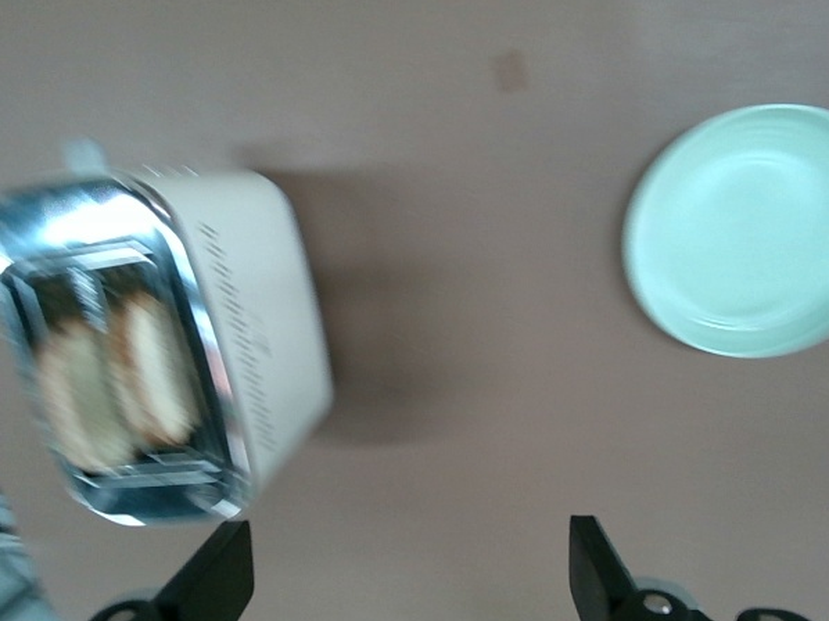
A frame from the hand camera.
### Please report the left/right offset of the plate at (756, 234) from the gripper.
10.3 inches to the right

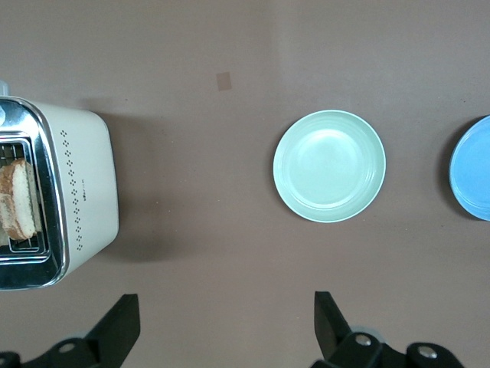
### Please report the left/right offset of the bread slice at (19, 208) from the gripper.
10.8 inches to the left

